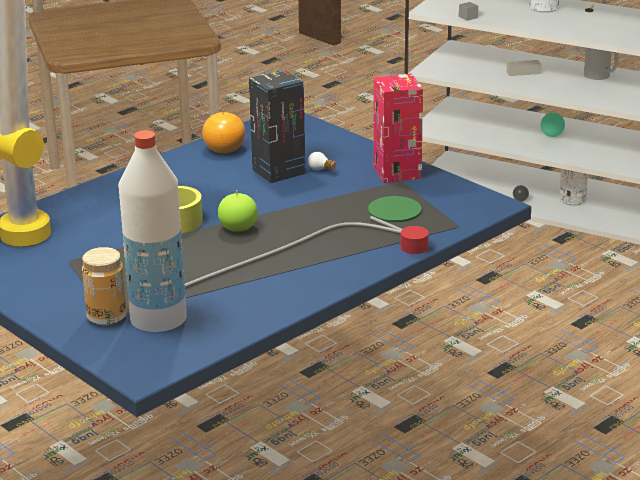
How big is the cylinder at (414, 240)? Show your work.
Physical size ≈ 4.5 cm
Opposite edges: (400, 240), (427, 240)
Apparent size = 427 - 400 = 27 px
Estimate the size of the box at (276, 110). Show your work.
Physical size ≈ 19.9 cm
Opposite edges: (276, 71), (278, 180)
Apparent size = √((278 - 276)² + (180 - 71)²) = 109 px
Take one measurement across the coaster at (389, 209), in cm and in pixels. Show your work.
Physical size ≈ 9.1 cm
Opposite edges: (368, 209), (420, 209)
Apparent size = 420 - 368 = 52 px
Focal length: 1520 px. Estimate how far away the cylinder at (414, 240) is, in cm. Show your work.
Depth = focal length × physical size / apparent size = 1520 × 4.5 / 27 = 253.3 cm
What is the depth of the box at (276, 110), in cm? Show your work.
Depth = focal length × physical size / apparent size = 1520 × 19.9 / 109 = 277.5 cm
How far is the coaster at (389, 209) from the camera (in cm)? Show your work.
Depth = focal length × physical size / apparent size = 1520 × 9.1 / 52 = 266.0 cm
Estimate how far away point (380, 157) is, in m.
2.778
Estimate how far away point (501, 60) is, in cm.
399.8
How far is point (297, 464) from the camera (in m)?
3.027
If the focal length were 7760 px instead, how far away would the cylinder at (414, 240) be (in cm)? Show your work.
Depth = focal length × physical size / apparent size = 7760 × 4.5 / 27 = 1293.3 cm
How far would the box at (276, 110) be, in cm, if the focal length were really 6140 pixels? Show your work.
Depth = focal length × physical size / apparent size = 6140 × 19.9 / 109 = 1121.0 cm
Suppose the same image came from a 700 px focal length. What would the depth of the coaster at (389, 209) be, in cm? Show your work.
Depth = focal length × physical size / apparent size = 700 × 9.1 / 52 = 122.5 cm
